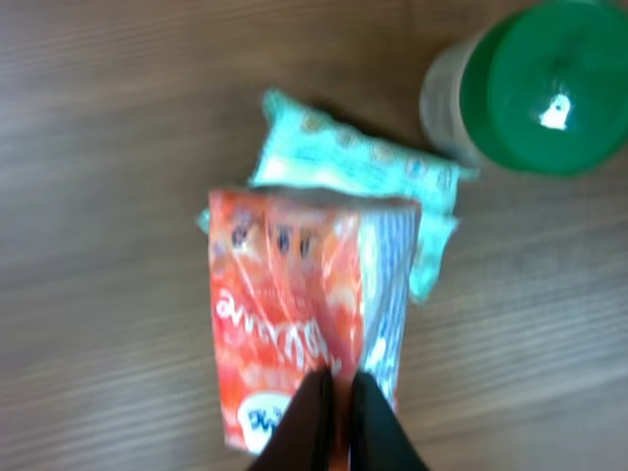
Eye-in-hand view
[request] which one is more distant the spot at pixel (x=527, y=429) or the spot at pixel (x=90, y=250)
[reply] the spot at pixel (x=527, y=429)
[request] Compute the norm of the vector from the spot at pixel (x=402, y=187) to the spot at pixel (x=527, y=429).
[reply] 20.8 centimetres
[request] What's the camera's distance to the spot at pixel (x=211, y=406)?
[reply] 27.0 centimetres
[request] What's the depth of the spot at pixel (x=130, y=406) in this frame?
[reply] 26.7 centimetres
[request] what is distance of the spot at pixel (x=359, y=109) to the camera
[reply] 23.2 centimetres
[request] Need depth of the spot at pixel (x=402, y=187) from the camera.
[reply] 21.5 centimetres
